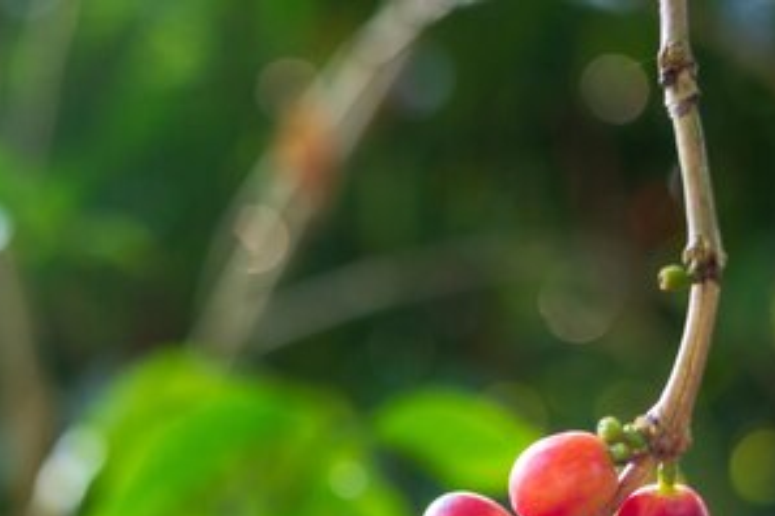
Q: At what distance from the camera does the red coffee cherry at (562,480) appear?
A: 0.349 metres.
